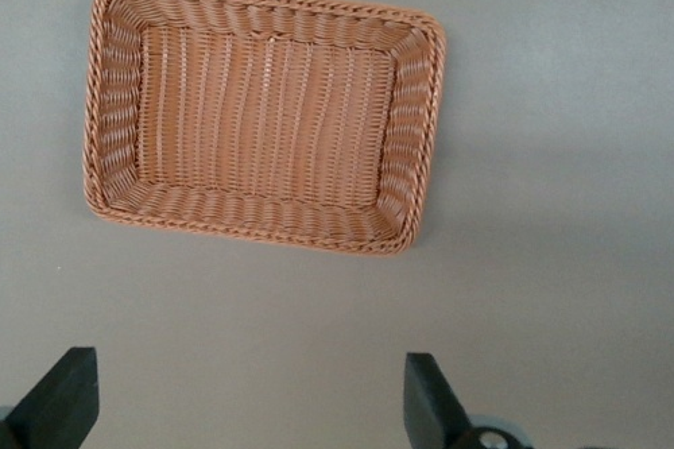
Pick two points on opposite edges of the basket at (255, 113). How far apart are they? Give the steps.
Physical size ≈ 34.3 cm
Edges: (88, 93), (433, 137)
Size in pixels = sqrt((433 - 88)^2 + (137 - 93)^2) = 348 px
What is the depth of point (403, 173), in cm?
54.3
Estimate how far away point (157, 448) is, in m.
0.648
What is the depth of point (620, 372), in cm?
62.0
